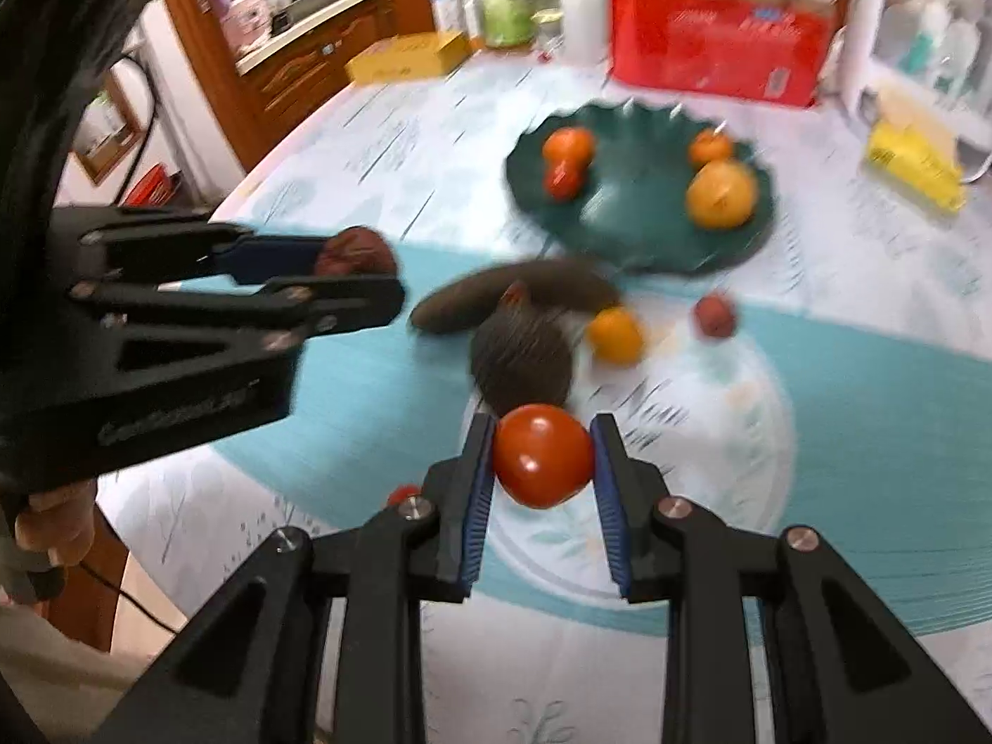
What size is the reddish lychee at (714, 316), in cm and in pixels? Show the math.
Actual span ≈ 3.0 cm
Endpoints: (711, 293), (718, 339)
Span in pixels = √((718 - 711)² + (339 - 293)²) = 47 px
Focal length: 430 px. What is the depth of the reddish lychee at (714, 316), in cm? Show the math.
Depth = focal length × actual span / span in pixels = 430 × 3.0 / 47 = 27.4 cm
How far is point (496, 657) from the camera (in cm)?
17.3
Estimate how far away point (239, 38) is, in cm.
92.5
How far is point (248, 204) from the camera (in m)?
0.435
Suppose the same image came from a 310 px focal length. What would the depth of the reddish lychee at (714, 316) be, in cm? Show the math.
Depth = focal length × actual span / span in pixels = 310 × 3.0 / 47 = 19.8 cm
